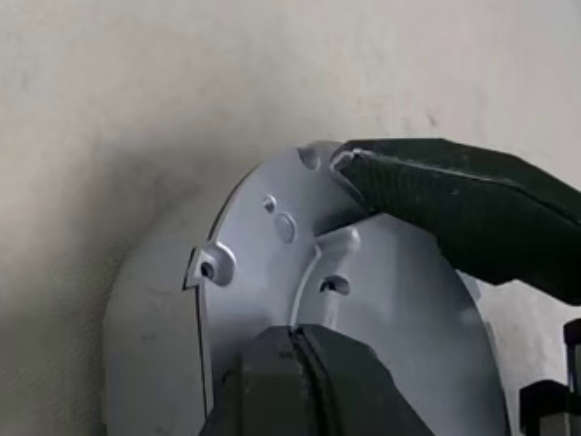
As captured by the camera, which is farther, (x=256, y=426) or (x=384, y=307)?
(x=384, y=307)

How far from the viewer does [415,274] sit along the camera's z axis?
0.459 feet

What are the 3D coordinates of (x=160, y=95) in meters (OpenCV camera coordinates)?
(-0.031, -0.029, 0.163)

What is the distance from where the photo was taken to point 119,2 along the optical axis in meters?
0.162

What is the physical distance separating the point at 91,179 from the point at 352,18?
0.139 metres

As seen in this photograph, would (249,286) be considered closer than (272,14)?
Yes

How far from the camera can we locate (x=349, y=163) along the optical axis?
129 mm

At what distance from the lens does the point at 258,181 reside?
11.6 centimetres

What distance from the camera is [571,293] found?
16.3 cm

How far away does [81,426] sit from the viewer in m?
0.118

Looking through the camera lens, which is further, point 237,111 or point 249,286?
point 237,111

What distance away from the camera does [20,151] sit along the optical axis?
0.127m

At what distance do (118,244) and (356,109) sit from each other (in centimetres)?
11.6

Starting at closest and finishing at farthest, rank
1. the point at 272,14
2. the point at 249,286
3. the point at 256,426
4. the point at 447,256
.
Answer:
the point at 256,426
the point at 249,286
the point at 447,256
the point at 272,14

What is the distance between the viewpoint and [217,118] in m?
0.177

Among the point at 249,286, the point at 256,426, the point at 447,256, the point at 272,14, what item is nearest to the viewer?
the point at 256,426

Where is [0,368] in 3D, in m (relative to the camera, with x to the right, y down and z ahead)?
(-0.048, 0.025, 0.110)

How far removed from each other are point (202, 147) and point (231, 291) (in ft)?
0.233

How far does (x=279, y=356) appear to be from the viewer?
8.2cm

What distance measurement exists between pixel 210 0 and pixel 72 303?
3.95 inches

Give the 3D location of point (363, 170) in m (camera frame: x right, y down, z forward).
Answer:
(0.013, -0.008, 0.131)

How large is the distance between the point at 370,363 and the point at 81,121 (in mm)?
89

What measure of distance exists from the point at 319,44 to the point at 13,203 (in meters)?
0.130
